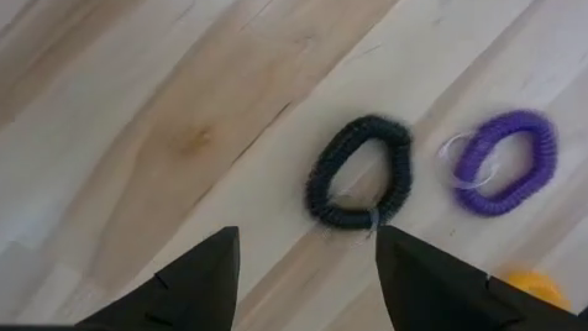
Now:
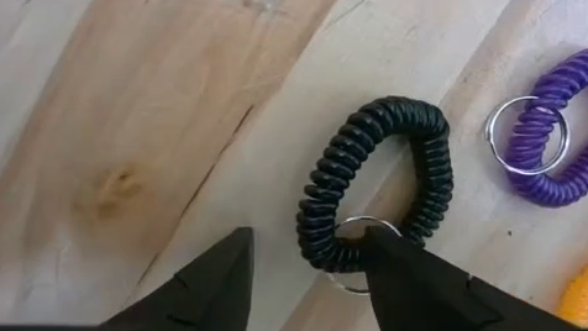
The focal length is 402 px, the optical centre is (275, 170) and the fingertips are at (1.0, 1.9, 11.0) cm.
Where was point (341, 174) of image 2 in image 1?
[336, 160]
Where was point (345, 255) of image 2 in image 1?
[332, 213]
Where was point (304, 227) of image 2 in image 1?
[308, 188]
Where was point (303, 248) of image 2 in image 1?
[305, 205]
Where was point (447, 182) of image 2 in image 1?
[408, 179]
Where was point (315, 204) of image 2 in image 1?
[318, 177]
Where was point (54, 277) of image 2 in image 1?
[144, 189]
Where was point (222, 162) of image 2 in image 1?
[263, 136]
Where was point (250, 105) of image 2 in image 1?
[287, 103]
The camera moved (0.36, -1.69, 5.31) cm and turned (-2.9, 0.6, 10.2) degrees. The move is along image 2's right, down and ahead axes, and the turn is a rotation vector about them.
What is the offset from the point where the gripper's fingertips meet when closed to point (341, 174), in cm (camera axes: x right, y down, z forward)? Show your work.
Same point in image 1: (336, 160)
Lens distortion: small
Corrected for the turn = (336, 160) rotated by (2.9, -0.6, -10.2) degrees = (327, 129)
Parallax in y = 129 - 174 = -45 px
Pixels from centre = 129 - 170 = -41 px
Depth = (focal length * move down - pixels from centre * move ahead) / parallax = (402 * (-1.69) - (-41) * 5.31) / (-45) = (-679.38 - (-217.71)) / (-45) = -461.67 / (-45) = 10.3 cm
Right of the camera = (x - centre x) * depth / focal length = (341 - 275) * 10.3 / 402 = 1.7 cm
Down from the camera = (y - centre y) * depth / focal length = (174 - 170) * 10.3 / 402 = 0.1 cm
From the fingertips = (right, down, depth) - fingertips = (1.7, 0.1, 10.3) - (1.0, 1.9, 11.0) = (0.7, -1.8, -0.7) cm
Between the fingers? no
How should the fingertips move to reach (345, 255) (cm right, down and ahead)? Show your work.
Same point in image 1: (332, 213)
Lens distortion: small
Corrected for the turn = (332, 213) rotated by (2.9, -0.6, -10.2) degrees = (332, 182)
Parallax in y = 182 - 255 = -73 px
Pixels from centre = 182 - 170 = 12 px
Depth = (focal length * move down - pixels from centre * move ahead) / parallax = (402 * (-1.69) - 12 * 5.31) / (-73) = (-679.38 - 63.72) / (-73) = -743.1 / (-73) = 10.2 cm
Right of the camera = (x - centre x) * depth / focal length = (345 - 275) * 10.2 / 402 = 1.8 cm
Down from the camera = (y - centre y) * depth / focal length = (255 - 170) * 10.2 / 402 = 2.2 cm
From the fingertips = (right, down, depth) - fingertips = (1.8, 2.2, 10.2) - (1.0, 1.9, 11.0) = (0.8, 0.3, -0.8) cm
Between the fingers? yes
